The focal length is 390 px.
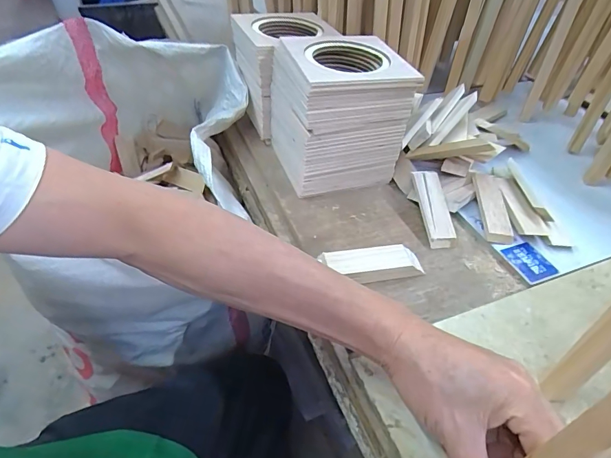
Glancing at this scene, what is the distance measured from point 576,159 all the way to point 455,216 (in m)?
0.25

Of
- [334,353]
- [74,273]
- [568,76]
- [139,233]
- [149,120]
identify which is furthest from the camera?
[149,120]

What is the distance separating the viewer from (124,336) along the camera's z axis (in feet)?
1.61

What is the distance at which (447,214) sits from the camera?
430 millimetres

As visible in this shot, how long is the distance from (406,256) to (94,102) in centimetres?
51.9

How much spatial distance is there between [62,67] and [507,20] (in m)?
0.61

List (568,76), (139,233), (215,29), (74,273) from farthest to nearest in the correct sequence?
(215,29), (568,76), (74,273), (139,233)

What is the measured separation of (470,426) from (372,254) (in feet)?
0.60

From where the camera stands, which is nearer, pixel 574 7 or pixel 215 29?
pixel 574 7

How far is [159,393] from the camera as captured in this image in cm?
42.3

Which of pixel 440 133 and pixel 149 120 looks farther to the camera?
pixel 149 120

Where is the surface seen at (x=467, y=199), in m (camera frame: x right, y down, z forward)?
(0.189, -0.034, 0.448)

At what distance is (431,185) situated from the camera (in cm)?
44.4

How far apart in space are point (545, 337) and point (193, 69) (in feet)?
2.03

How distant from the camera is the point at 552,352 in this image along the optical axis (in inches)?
12.52

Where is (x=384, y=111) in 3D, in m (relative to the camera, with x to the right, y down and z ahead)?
(0.084, -0.125, 0.412)

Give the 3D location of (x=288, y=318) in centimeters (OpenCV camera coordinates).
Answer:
(-1.2, 6.5, 28.1)

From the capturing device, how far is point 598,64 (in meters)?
0.52

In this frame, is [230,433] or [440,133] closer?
[230,433]

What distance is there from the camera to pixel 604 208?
0.46 meters

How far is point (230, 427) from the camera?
1.366ft

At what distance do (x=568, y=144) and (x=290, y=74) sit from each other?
1.402ft

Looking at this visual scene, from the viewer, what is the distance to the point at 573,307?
0.35m
